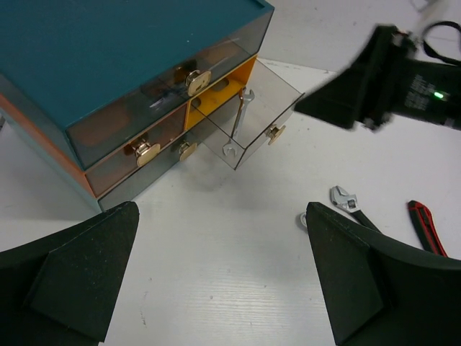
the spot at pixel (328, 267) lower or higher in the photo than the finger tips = lower
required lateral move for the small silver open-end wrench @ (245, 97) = right
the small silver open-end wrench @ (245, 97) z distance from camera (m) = 0.487
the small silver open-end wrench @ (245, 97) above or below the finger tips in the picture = above
